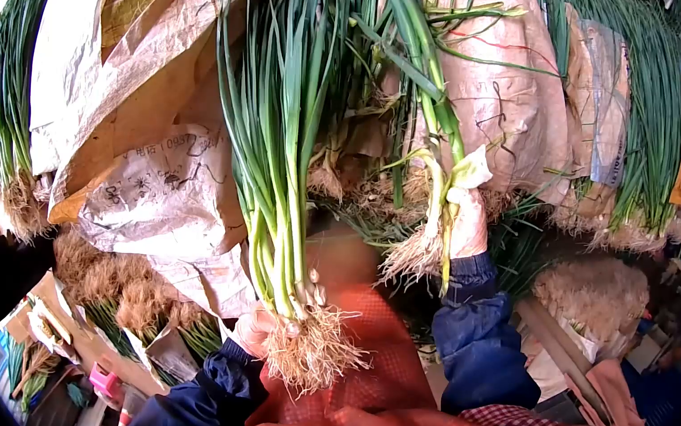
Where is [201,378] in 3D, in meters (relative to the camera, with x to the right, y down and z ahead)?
(-0.177, 0.211, 0.268)

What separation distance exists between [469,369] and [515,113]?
39.1cm

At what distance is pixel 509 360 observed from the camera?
24.5 centimetres

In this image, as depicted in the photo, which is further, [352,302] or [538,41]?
[352,302]

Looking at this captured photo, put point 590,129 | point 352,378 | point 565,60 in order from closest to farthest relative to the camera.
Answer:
point 352,378, point 565,60, point 590,129

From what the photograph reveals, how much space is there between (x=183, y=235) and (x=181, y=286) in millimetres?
235

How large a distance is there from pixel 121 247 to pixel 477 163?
154.0 cm

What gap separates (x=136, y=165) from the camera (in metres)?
0.393

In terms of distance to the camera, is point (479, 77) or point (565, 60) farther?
point (565, 60)

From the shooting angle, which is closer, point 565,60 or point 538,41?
point 538,41

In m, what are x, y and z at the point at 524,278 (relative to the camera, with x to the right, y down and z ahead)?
(0.778, 0.303, 0.969)

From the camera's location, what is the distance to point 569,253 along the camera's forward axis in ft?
4.105

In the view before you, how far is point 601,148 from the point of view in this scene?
453mm

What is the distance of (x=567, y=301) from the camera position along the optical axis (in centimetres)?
101.6

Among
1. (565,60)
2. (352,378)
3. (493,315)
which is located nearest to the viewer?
(493,315)

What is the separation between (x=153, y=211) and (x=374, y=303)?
47.2 cm

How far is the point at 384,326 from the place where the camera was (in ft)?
1.610

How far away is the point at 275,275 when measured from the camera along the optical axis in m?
0.299

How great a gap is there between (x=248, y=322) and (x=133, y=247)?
48.88 inches

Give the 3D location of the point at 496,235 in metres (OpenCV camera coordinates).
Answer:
(0.464, 0.078, 0.733)

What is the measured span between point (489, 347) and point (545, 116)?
0.429 meters

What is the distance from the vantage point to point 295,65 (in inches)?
12.51

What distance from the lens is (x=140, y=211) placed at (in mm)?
421
